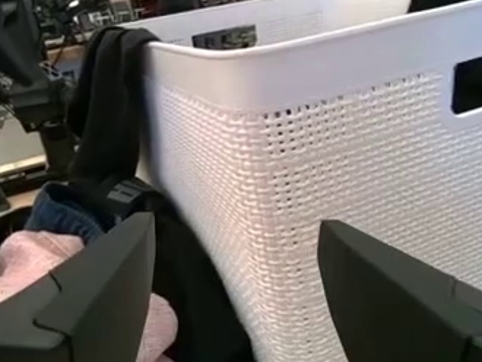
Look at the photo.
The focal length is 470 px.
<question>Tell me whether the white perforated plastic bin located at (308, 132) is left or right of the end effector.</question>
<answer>right</answer>
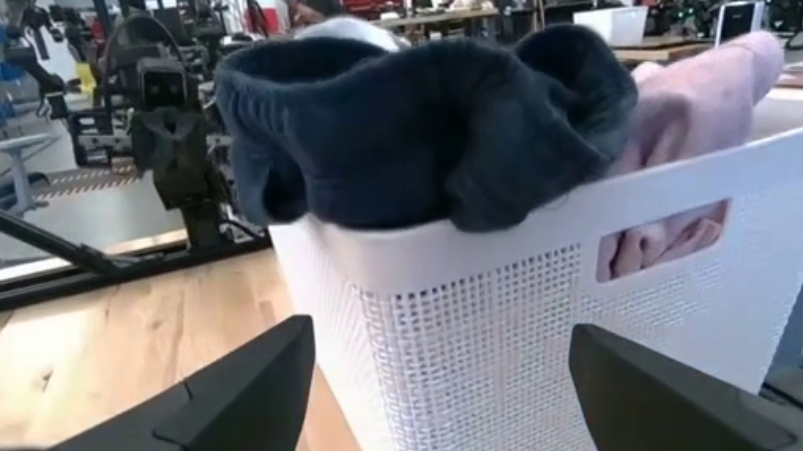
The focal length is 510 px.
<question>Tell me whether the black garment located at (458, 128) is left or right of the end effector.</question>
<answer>right</answer>
